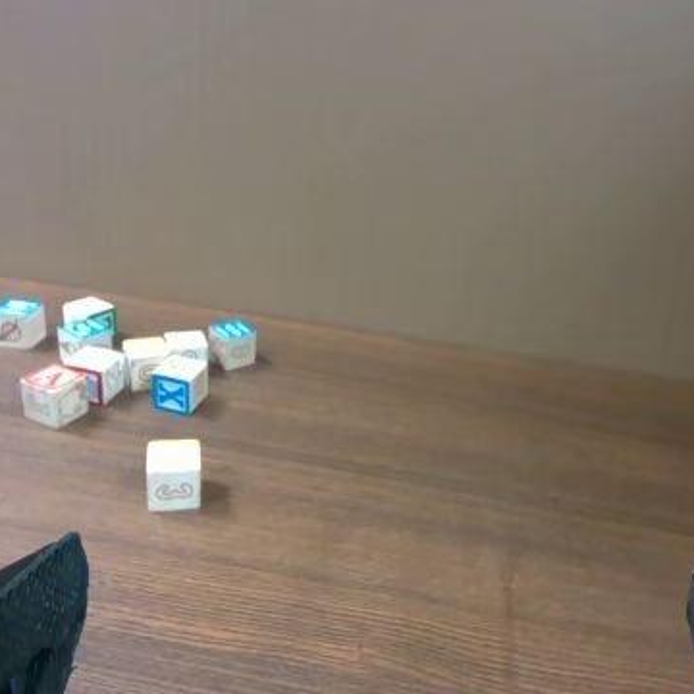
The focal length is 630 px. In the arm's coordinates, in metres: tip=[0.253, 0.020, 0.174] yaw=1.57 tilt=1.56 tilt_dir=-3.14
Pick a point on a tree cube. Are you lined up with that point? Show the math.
Tree cube: at (51, 386)
Spot straight below the gripper: below the image
Gap right in the image ≈ -0.210 m
Gap up in the image ≈ 0.293 m
Image right, in the arm's axes = (cos(yaw), sin(yaw)) = (cos(1.57), sin(1.57)) = (0.001, 1.000)
Image up, in the arm's axes = (-sin(yaw), cos(yaw)) = (-1.000, 0.001)
Move = gap right · image right + gap up · image up = -0.210 · (0.001, 1.000) + 0.293 · (-1.000, 0.001) = (-0.293, -0.210) m
New position = tip + move = (0.253, 0.020) + (-0.293, -0.210) = (-0.040, -0.190) m
Length of the move = √((-0.293)² + (-0.210)²) = 0.360 m
Lined up (within 0.02 m)? 0.360 ≥ 0.02, so no
